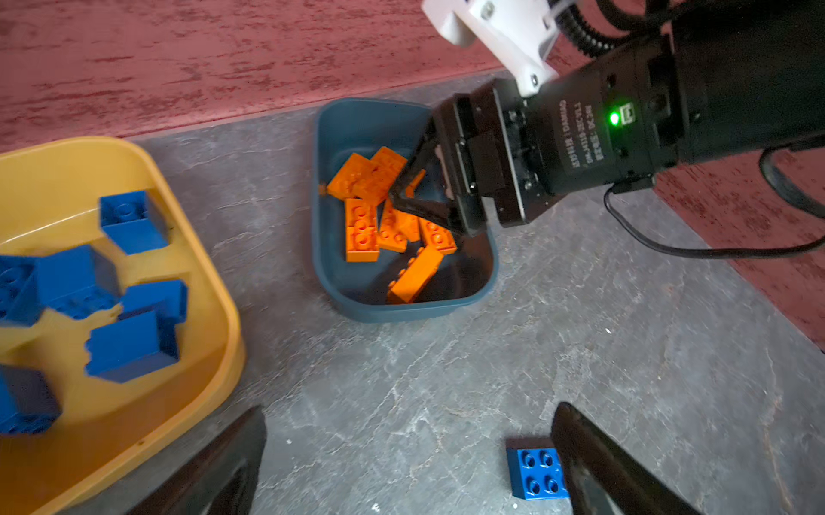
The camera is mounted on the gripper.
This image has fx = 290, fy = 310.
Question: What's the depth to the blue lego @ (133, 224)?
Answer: About 23.9 cm

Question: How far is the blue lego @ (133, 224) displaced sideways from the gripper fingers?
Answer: 22.5 cm to the left

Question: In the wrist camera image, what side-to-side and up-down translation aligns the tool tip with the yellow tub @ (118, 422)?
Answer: 20.8 cm to the left, then 10.7 cm down

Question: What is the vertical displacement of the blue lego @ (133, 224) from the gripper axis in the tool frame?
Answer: 0.2 cm up

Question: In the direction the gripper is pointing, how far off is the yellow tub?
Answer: About 7.7 cm

